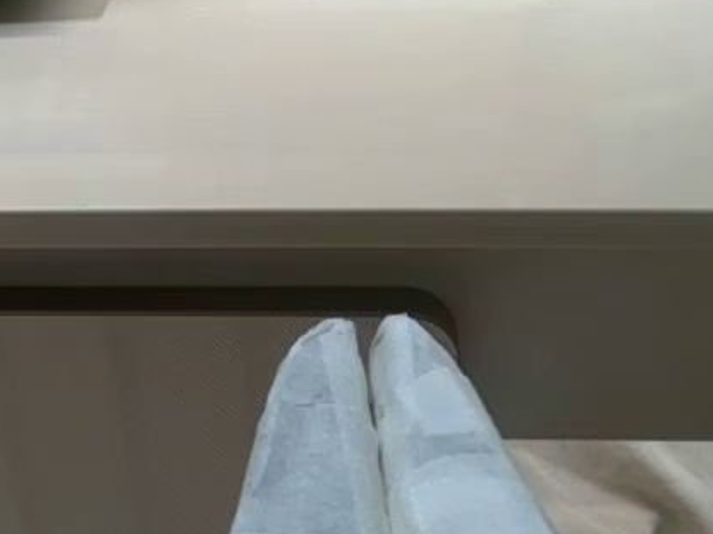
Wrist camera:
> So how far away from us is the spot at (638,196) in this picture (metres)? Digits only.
0.356
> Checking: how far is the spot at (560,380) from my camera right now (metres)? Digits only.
0.396
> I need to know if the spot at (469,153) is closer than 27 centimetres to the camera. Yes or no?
no
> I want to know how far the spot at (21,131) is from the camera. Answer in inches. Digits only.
15.2
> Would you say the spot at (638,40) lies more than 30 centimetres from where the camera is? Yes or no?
yes
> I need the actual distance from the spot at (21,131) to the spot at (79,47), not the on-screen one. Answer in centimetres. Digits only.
6.7
